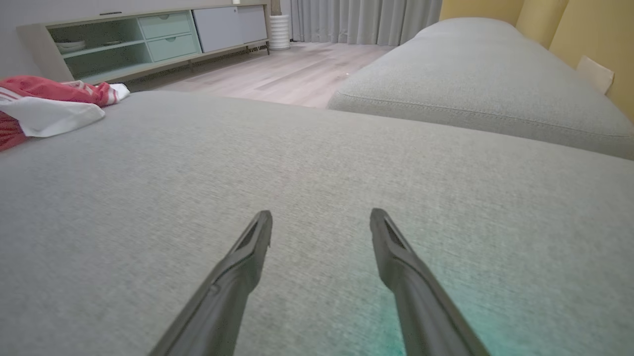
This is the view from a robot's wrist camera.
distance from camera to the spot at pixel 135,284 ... 11.8 centimeters.
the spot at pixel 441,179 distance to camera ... 17.0 centimeters.
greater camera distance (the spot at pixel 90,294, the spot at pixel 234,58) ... The spot at pixel 234,58.
